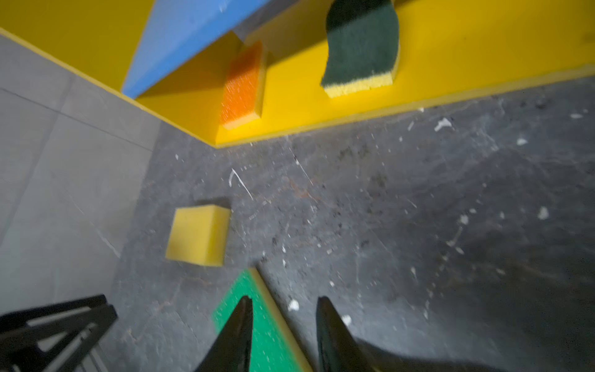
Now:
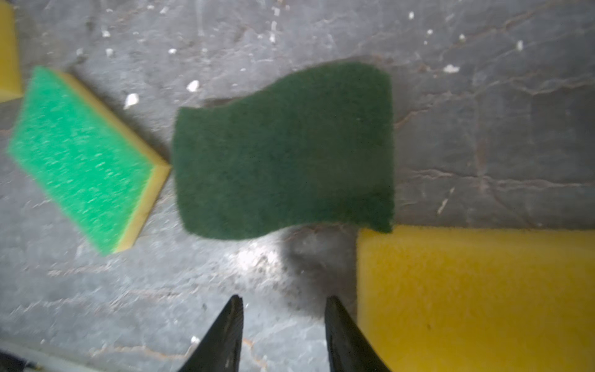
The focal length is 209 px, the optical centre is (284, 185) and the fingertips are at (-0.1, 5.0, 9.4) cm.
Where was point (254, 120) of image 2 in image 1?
out of view
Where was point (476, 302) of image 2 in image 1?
out of view
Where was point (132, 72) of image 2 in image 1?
[298, 285]
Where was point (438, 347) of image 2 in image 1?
out of view
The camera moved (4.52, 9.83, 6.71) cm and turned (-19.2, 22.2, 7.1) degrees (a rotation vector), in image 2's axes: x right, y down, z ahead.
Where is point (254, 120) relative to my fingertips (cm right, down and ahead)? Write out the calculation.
Match in image 1: out of view, so can't triangulate
Estimated depth ≈ 10.1 cm
Right of the camera = (x − centre x) × depth ÷ focal length = (254 − 284) × 10.1 ÷ 209 = -1.4 cm
Down from the camera = (y − centre y) × depth ÷ focal length = (120 − 185) × 10.1 ÷ 209 = -3.1 cm
Offset = (right, down, depth) − fingertips = (-1.4, -3.1, 10.1) − (-0.1, 5.0, 9.4) = (-1.3, -8.1, 0.7) cm
Between the fingers? no
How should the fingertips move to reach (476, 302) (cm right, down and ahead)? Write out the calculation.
Match in image 1: out of view, so can't triangulate
Estimated depth ≈ 8.1 cm
Right of the camera ≈ 7.5 cm
Down from the camera ≈ 4.2 cm
Offset = (right, down, depth) − fingertips = (7.5, 4.2, 8.1) − (-0.1, 5.0, 9.4) = (7.6, -0.8, -1.3) cm
Between the fingers? no
